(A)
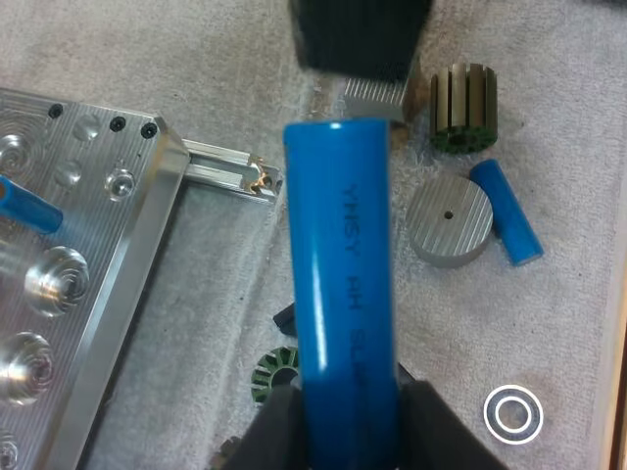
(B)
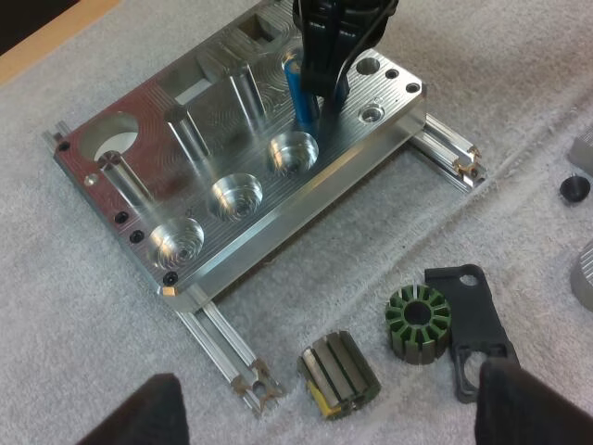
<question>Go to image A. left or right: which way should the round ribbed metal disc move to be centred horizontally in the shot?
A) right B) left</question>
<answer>B</answer>
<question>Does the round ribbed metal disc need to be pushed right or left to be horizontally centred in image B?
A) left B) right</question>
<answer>A</answer>
